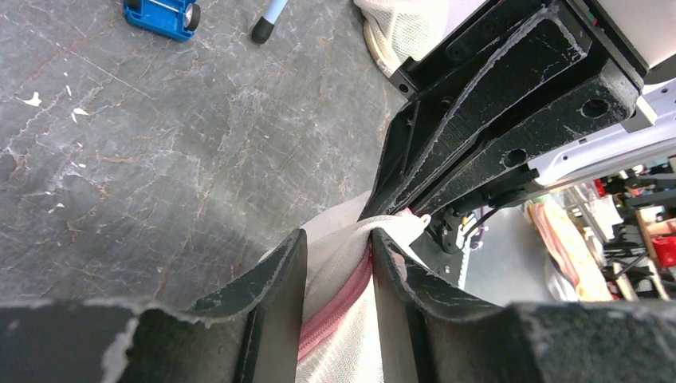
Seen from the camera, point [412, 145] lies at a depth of 17.0 centimetres.
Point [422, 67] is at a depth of 18.5 centimetres.
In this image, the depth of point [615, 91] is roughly 12.0 centimetres.
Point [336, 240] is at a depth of 14.5 centimetres.
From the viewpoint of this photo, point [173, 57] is 31.6 centimetres away.
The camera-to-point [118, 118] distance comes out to 26.5 centimetres.
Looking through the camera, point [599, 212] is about 125.3 centimetres away.
